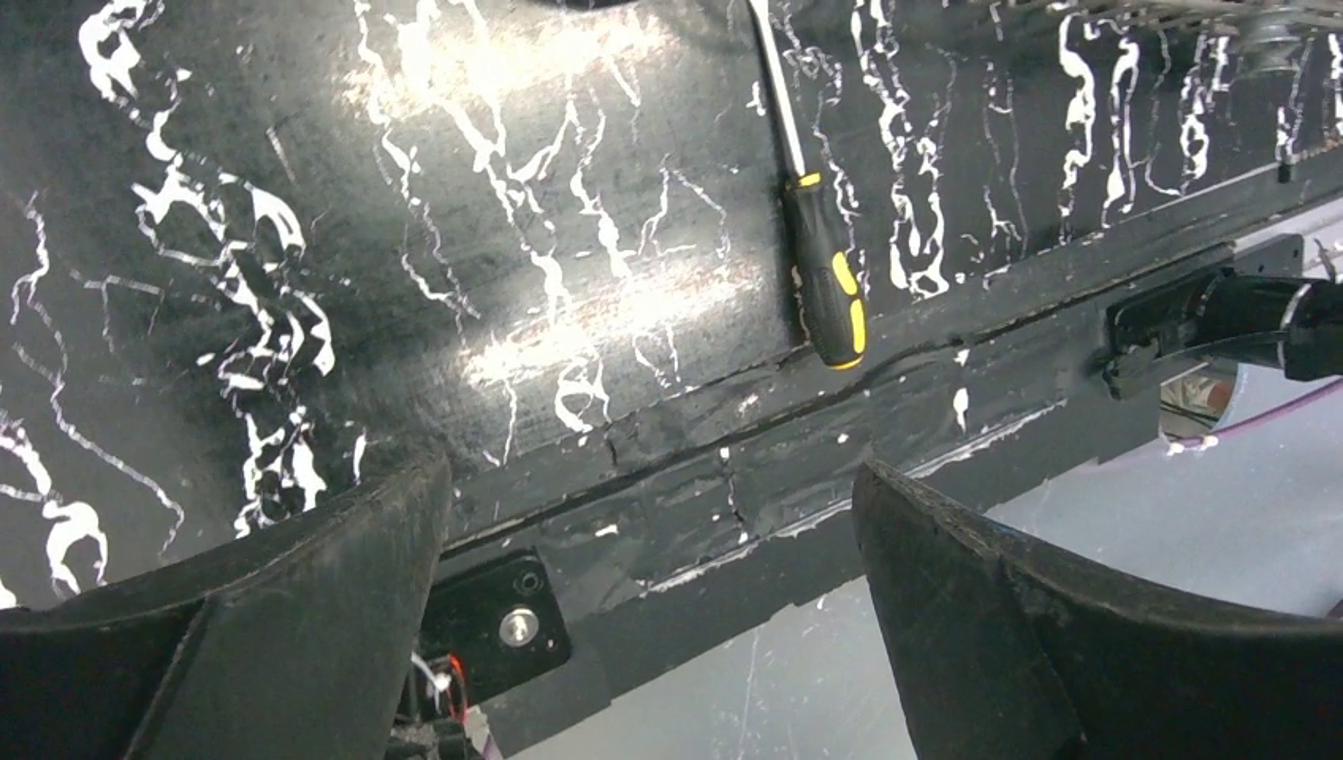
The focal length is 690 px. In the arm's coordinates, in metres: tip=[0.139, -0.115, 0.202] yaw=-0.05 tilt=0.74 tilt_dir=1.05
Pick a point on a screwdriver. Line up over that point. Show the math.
Screwdriver: pixel (825, 285)
Where the gripper would land: (499, 338)
Gap right in the image: about 0.160 m
Gap up in the image: about 0.022 m
Image right, in the arm's axes = (cos(yaw), sin(yaw)) = (cos(-0.05), sin(-0.05)) = (0.999, -0.050)
Image up, in the arm's axes = (-sin(yaw), cos(yaw)) = (0.050, 0.999)
Move = gap right * image right + gap up * image up = 0.160 * (0.999, -0.050) + 0.022 * (0.050, 0.999) = (0.161, 0.014) m
Target = tip + move = (0.139, -0.115) + (0.161, 0.014) = (0.300, -0.101) m
Length of the move = sqrt(0.161^2 + 0.014^2) = 0.162 m
Lined up before the move (within 0.02 m)? 0.162 >= 0.02, so no
